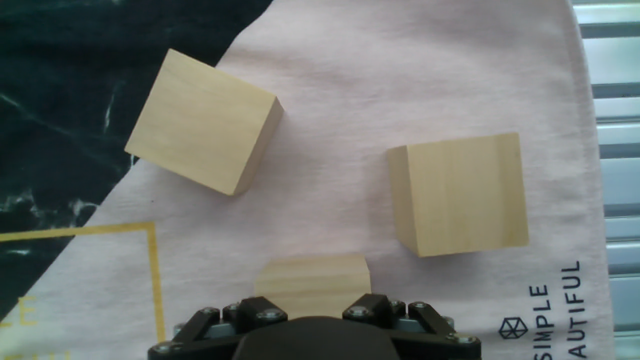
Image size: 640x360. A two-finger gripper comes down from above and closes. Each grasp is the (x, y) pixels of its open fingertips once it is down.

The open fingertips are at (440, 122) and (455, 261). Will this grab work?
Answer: Yes

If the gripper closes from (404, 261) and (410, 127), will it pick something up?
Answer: Yes

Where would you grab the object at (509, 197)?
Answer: [[432, 263], [468, 118]]

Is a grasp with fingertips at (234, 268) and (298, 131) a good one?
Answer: No

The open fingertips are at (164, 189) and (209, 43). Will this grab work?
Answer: Yes

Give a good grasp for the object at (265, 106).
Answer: [[176, 194], [248, 60]]

